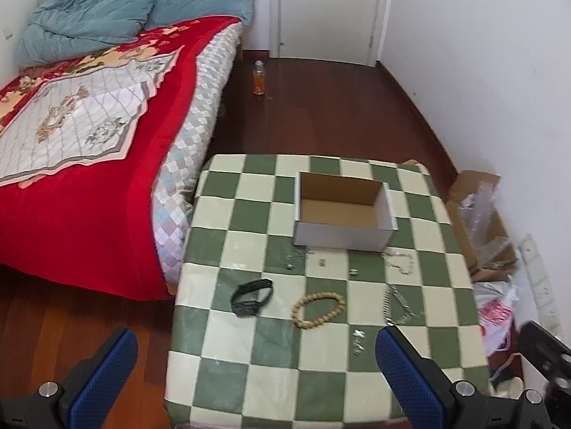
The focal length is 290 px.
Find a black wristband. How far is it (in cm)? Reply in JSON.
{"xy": [240, 307], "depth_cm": 43.1}
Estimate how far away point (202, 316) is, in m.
0.449
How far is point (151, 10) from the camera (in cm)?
136.9
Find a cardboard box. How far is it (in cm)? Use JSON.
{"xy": [341, 212], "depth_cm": 56.0}
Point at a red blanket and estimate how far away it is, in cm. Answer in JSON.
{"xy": [79, 227], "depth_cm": 55.2}
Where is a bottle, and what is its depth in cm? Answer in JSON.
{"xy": [258, 65], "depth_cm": 152.1}
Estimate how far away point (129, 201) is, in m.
0.531
